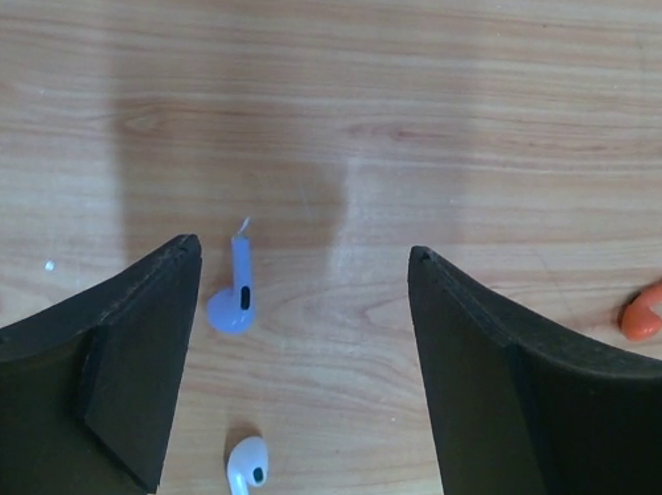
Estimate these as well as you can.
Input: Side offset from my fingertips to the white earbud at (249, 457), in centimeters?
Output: left 1.8 centimeters
